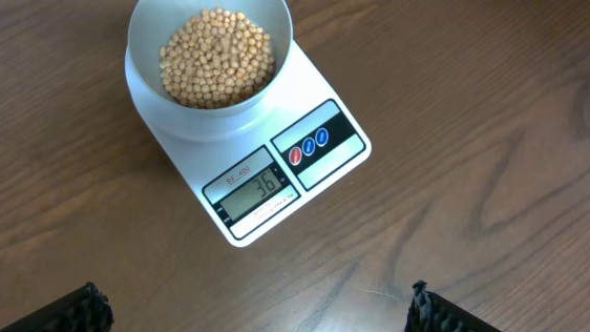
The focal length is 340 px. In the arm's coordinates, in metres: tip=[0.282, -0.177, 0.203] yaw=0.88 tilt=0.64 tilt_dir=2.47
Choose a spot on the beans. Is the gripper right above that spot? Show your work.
Beans: at (215, 58)
Going straight down, the gripper lands at: (262, 270)
Error right in the picture ≈ -0.039 m
Error up in the picture ≈ 0.171 m
Picture right, in the arm's axes = (cos(yaw), sin(yaw)) = (cos(0.88), sin(0.88)) = (0.637, 0.771)
Picture up, in the arm's axes = (-sin(yaw), cos(yaw)) = (-0.771, 0.637)
Move = error right × picture right + error up × picture up = -0.039 × (0.637, 0.771) + 0.171 × (-0.771, 0.637) = (-0.157, 0.079) m
Target = tip + move = (0.282, -0.177) + (-0.157, 0.079) = (0.125, -0.098) m
Length of the move = √((-0.157)² + 0.079²) = 0.176 m
Lined up (within 0.02 m)? 0.176 ≥ 0.02, so no
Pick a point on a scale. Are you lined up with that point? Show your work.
Scale: at (285, 172)
Going straight down, the gripper lands at: (262, 270)
Error right in the picture ≈ 0.019 m
Error up in the picture ≈ 0.083 m
Picture right, in the arm's axes = (cos(yaw), sin(yaw)) = (cos(0.88), sin(0.88)) = (0.637, 0.771)
Picture up, in the arm's axes = (-sin(yaw), cos(yaw)) = (-0.771, 0.637)
Move = error right × picture right + error up × picture up = 0.019 × (0.637, 0.771) + 0.083 × (-0.771, 0.637) = (-0.052, 0.068) m
Target = tip + move = (0.282, -0.177) + (-0.052, 0.068) = (0.230, -0.109) m
Length of the move = √((-0.052)² + 0.068²) = 0.086 m
Lined up (within 0.02 m)? 0.086 ≥ 0.02, so no
